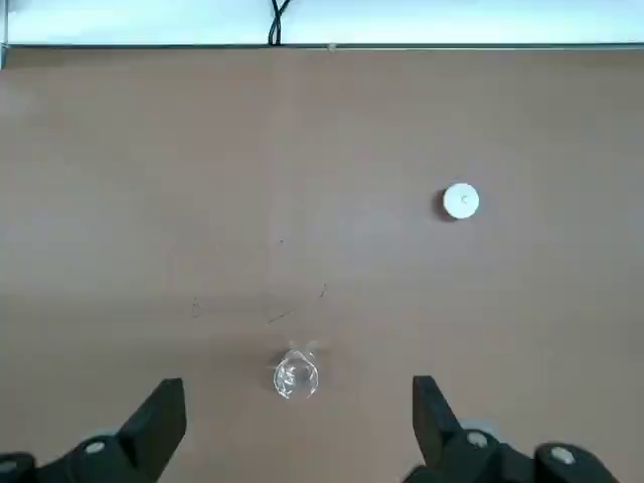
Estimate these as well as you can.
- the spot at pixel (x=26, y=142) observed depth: 59.9 centimeters
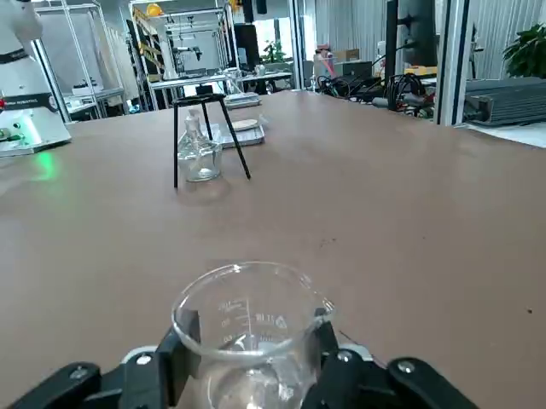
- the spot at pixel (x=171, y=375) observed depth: 11.2 centimeters
